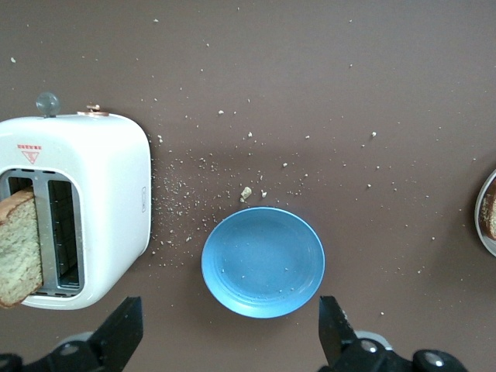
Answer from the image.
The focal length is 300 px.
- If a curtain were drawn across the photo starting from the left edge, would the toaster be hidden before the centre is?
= yes
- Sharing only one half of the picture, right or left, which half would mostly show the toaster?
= left
